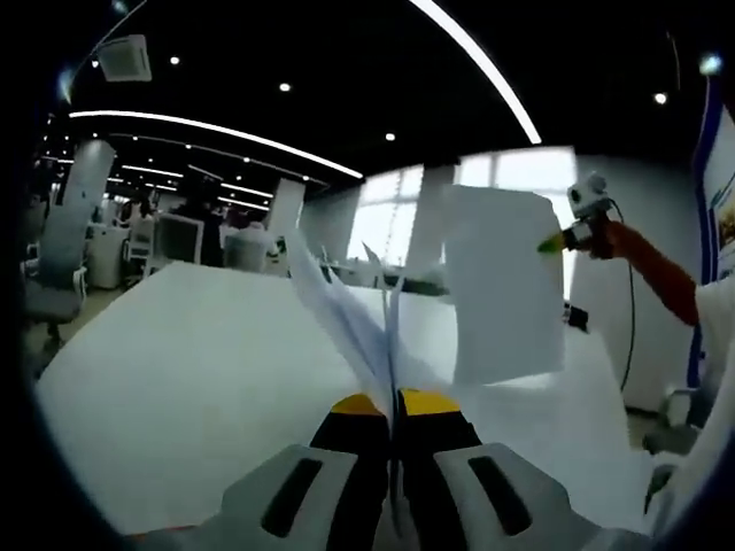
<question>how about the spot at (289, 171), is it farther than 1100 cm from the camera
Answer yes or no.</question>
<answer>no</answer>
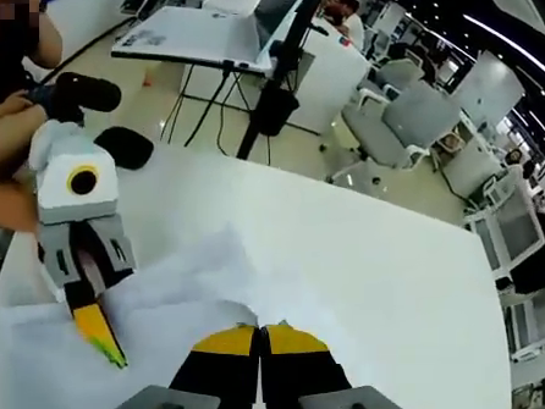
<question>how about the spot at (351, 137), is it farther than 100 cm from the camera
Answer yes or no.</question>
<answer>yes</answer>
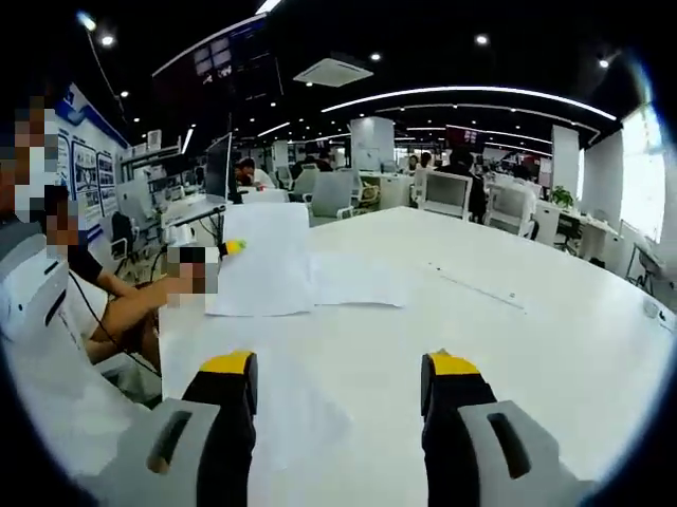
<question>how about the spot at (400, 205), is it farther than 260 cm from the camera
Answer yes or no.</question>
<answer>yes</answer>
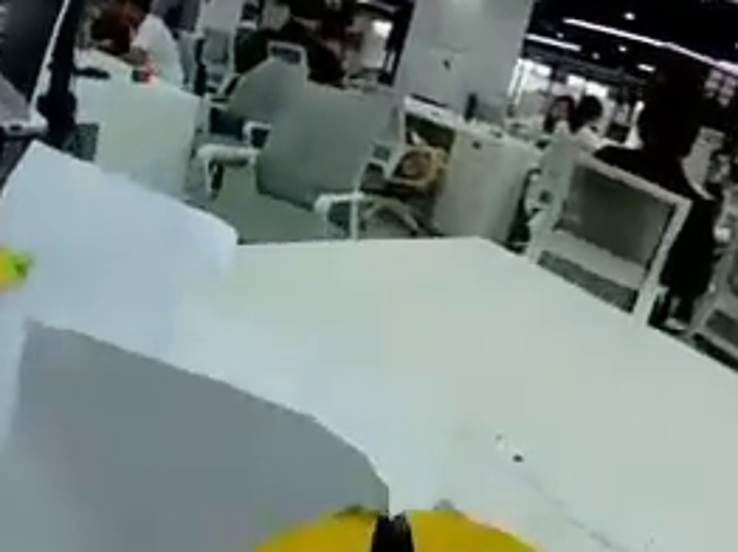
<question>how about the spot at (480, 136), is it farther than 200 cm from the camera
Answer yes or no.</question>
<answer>yes</answer>
